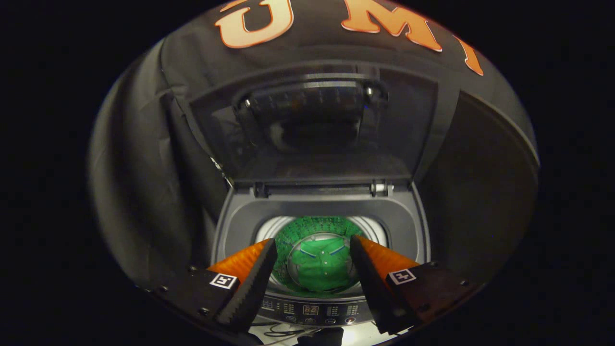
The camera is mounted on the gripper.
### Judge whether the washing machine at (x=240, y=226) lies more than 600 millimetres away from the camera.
nope

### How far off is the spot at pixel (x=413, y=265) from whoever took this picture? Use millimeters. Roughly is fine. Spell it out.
seventy-three millimetres

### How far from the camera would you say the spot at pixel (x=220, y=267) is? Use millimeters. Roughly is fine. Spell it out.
seventy-eight millimetres

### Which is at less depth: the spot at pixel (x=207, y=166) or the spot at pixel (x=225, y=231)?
the spot at pixel (x=225, y=231)

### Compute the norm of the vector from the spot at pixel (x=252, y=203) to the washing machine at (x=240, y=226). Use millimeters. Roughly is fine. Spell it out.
sixty-one millimetres

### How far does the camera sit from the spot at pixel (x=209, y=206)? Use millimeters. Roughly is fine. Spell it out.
seven hundred thirty-nine millimetres

